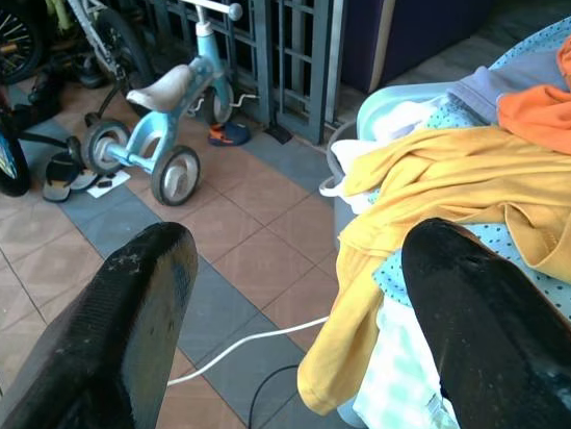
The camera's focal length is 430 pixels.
- Find the distance between the yellow garment located at <457, 170> and the camera. In cm, please. Roughly is fine. Leave out the unit.
= 29
- Which is at less depth: the surface at <95, 224> or the surface at <442, 422>?
= surface at <442, 422>
- Please verify whether the lens is less than 170 centimeters from the metal gate located at <291, 34>.
= yes
- Can you tell how far the surface at <431, 389> is from the camera in cm? Roughly is fine. Leave out the unit.
= 25
- Determine whether the surface at <148, 75> is located at a distance greater than 80 centimeters from the camera.
= yes
